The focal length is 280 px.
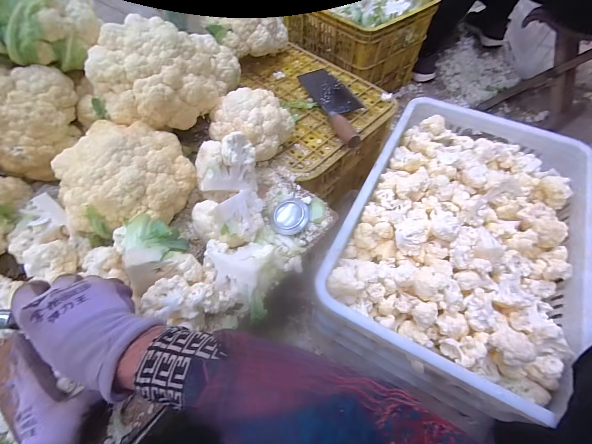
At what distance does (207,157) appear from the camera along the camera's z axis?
0.412 m

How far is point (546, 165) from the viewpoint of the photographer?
592mm

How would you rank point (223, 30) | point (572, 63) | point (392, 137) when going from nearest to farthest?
point (392, 137) → point (223, 30) → point (572, 63)

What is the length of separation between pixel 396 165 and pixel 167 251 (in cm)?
45.6

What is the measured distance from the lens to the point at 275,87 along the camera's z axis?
0.688 meters

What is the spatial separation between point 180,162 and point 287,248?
216mm

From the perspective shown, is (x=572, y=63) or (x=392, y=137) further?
(x=572, y=63)

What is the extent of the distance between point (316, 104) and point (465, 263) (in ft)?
1.410

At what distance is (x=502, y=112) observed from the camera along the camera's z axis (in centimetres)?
109.3

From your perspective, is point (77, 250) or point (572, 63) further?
point (572, 63)

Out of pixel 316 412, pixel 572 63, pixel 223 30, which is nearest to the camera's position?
pixel 316 412

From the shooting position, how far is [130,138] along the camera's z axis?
1.311ft

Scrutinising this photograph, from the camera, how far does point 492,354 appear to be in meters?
0.398

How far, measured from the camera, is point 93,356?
226 mm

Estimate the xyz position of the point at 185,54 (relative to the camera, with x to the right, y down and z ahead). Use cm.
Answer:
(-17.0, -25.7, 43.4)

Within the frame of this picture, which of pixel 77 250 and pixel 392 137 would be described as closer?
pixel 77 250

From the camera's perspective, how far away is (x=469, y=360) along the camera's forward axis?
0.368 metres

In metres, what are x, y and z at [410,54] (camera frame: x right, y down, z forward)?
(0.409, -0.605, 1.040)

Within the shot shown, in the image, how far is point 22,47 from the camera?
0.396 metres

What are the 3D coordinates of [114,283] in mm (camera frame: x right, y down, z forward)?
(-182, 61, 278)

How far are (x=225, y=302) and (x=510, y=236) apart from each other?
1.589ft

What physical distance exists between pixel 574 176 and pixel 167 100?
755 millimetres

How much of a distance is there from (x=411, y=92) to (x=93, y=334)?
4.236 feet
